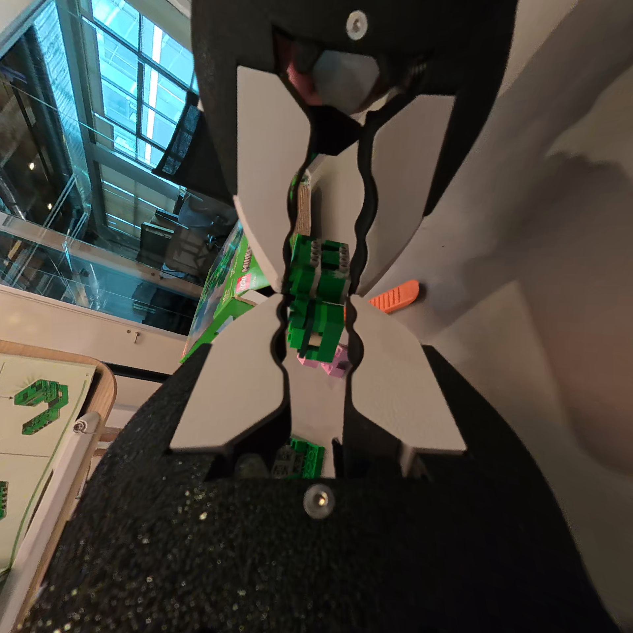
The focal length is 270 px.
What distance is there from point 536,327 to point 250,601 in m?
0.14

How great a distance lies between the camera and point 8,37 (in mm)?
2069

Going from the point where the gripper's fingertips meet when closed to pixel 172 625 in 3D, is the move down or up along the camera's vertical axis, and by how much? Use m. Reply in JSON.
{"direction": "down", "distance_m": 0.052}

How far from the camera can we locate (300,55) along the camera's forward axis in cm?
8.4

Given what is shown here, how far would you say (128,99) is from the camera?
4.27m

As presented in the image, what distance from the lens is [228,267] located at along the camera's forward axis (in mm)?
360

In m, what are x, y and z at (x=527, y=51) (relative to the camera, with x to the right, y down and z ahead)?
(0.136, -0.172, 0.172)

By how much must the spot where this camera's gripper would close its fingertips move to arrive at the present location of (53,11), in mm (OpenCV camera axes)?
(-2791, -3226, 2675)

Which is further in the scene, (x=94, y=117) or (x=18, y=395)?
(x=94, y=117)

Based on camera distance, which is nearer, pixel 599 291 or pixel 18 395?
pixel 599 291

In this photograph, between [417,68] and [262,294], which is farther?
[262,294]

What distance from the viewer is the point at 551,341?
0.370 feet

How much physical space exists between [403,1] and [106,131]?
22.675 ft

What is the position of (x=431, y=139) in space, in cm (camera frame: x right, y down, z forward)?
(4.2, -6.4, 9.7)

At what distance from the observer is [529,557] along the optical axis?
4.6 cm

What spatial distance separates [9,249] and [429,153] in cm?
444.0

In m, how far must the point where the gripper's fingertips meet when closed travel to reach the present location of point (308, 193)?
0.25

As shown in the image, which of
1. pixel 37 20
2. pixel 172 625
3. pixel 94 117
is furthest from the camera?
pixel 94 117

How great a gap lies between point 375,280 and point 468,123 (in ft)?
0.23

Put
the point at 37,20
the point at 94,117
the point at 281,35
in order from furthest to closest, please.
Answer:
the point at 94,117
the point at 37,20
the point at 281,35

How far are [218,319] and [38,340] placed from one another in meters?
3.67

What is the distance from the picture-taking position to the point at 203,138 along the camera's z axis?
1149mm

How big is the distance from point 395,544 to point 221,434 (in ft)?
0.14

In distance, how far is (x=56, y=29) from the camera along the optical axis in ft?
9.74

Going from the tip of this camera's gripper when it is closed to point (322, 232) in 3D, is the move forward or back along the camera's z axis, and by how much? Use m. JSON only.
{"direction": "forward", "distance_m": 0.194}

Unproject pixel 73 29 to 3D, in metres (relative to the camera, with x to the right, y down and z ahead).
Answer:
(-3.043, -3.587, 3.323)

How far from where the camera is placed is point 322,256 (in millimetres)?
157
